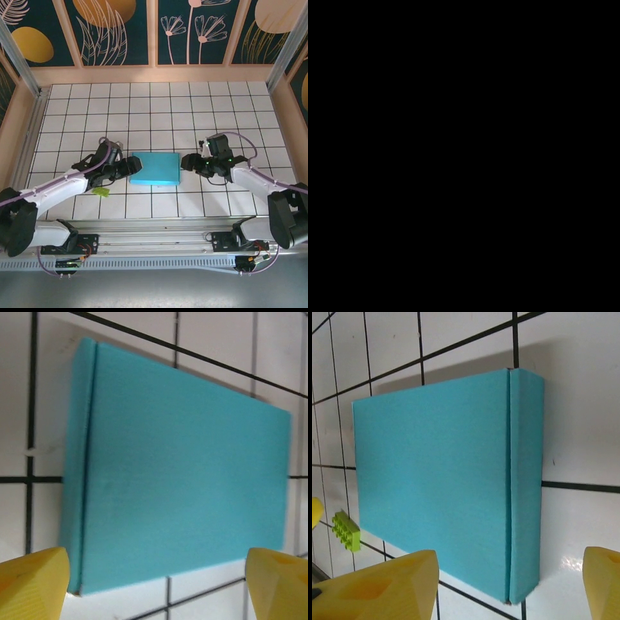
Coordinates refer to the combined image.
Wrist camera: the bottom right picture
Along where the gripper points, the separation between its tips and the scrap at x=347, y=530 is 7.8 inches.
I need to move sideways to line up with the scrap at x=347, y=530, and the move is 8.5 inches to the left.
